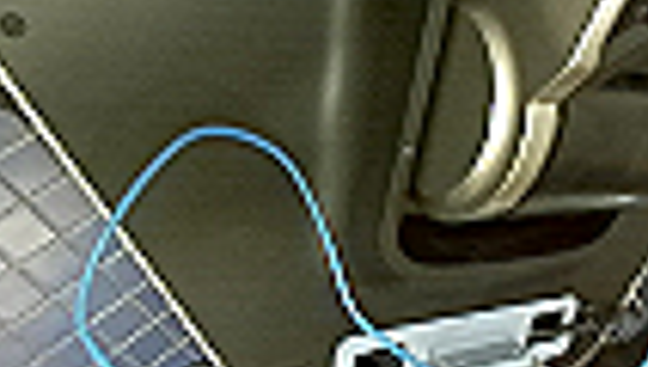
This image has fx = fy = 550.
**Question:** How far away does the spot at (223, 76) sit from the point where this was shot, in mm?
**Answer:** Around 268 mm.

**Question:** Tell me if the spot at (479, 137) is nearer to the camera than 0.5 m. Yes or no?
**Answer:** Yes.

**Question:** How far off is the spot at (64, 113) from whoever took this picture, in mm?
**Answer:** 244 mm or so.

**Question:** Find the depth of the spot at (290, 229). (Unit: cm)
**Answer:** It's about 30.6 cm away.

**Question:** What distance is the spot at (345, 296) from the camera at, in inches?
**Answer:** It's roughly 12.5 in from the lens.

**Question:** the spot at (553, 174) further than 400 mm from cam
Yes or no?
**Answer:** No.

